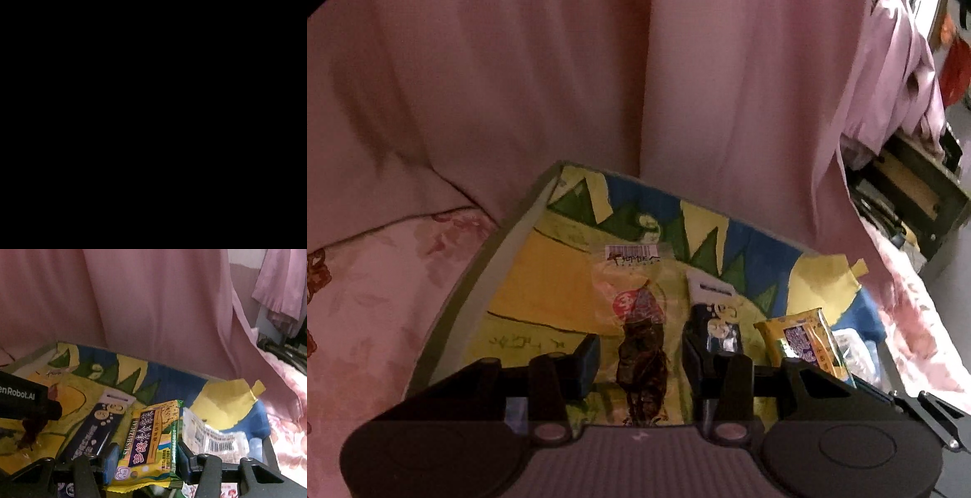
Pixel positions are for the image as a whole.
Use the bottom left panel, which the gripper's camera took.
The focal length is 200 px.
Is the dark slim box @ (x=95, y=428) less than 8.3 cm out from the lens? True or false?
False.

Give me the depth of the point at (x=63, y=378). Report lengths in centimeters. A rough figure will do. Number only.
29

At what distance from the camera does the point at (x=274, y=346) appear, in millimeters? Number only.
490

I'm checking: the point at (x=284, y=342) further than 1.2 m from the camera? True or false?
False.

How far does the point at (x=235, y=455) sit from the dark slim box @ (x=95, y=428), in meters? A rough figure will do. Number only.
0.15

